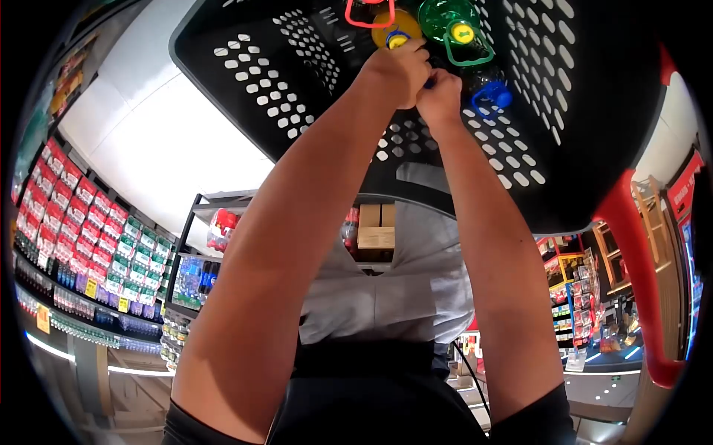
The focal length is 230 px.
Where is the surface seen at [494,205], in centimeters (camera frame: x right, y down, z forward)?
(13.0, -1.9, 19.6)

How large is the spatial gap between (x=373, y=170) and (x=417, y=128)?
11.5 centimetres

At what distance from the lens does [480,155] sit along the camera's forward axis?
0.227 m

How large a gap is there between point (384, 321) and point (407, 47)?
1.318ft

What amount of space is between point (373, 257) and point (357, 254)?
0.081m

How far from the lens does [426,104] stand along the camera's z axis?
27.2 centimetres

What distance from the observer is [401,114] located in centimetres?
43.0

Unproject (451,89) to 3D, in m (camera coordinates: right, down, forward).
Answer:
(0.125, -0.188, 0.259)

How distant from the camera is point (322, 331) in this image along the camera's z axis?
1.223 ft

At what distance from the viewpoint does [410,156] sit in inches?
14.28

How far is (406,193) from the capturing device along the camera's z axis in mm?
368

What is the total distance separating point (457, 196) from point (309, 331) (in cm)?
33.3

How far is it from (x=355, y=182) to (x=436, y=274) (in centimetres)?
24.3

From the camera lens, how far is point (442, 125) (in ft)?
0.849

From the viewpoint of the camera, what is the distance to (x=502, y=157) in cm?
28.6

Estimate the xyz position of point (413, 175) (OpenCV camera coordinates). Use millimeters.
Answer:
(112, -107, 481)

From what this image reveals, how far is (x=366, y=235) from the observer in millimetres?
1017
